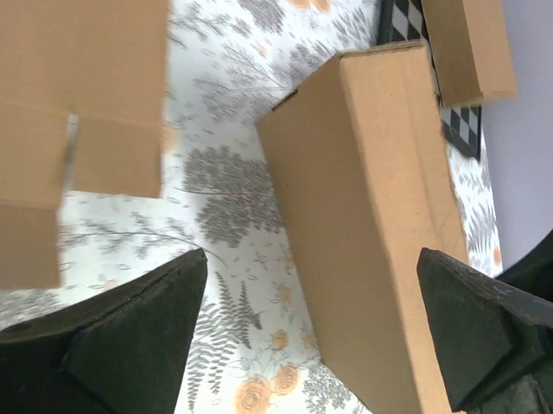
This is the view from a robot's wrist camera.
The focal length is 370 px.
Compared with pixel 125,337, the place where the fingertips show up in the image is higher.
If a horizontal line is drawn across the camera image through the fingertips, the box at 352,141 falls above it.
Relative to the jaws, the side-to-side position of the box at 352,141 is 2.0cm to the right.
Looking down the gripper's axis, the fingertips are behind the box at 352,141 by 8.1cm.
